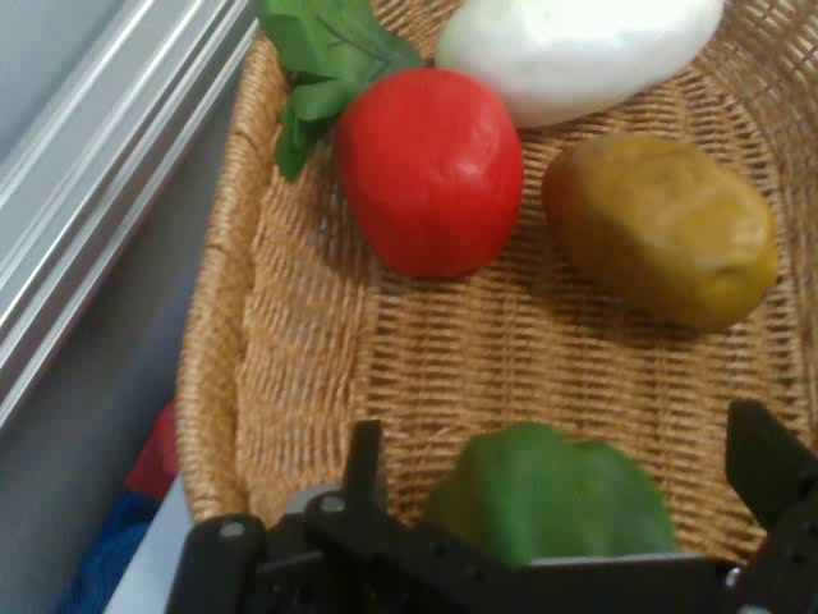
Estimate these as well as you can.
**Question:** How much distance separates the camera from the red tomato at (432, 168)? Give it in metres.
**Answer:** It's about 0.269 m away.

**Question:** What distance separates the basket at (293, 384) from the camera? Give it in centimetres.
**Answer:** Maybe 29.0 cm.

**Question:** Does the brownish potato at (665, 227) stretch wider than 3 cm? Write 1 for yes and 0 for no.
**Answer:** 1

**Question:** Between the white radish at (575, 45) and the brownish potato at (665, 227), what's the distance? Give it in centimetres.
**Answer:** Estimated: 8.7 cm.

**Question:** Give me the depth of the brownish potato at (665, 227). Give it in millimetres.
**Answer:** 261 mm from the camera.

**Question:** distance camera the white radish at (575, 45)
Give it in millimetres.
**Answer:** About 301 mm from the camera.

